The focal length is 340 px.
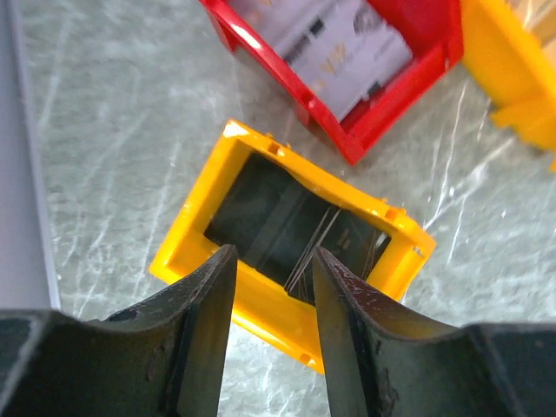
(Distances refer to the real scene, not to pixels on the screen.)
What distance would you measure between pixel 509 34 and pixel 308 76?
13.8 cm

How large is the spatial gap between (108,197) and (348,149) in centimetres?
22.0

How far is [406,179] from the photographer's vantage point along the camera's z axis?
295mm

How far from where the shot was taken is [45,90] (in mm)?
308

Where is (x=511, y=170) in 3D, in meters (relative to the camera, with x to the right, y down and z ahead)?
(0.201, -0.034, 0.289)

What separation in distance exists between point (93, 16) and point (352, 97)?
0.789ft

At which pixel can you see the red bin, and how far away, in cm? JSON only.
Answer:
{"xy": [347, 143], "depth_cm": 24.7}

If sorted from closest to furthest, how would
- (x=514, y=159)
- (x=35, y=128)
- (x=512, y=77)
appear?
(x=512, y=77) → (x=514, y=159) → (x=35, y=128)

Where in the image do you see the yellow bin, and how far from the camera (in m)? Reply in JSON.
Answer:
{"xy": [187, 230], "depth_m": 0.230}

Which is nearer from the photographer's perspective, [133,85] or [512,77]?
[512,77]

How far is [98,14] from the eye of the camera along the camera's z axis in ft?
0.983

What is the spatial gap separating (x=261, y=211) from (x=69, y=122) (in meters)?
0.195

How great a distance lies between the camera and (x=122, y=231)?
314 millimetres

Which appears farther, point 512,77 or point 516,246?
point 516,246

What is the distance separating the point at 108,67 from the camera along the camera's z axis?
303 millimetres

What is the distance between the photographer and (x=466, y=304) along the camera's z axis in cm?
30.0

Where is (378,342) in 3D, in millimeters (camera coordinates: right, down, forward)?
(20, 25, 65)

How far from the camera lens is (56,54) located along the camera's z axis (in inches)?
11.99

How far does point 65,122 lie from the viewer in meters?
0.309
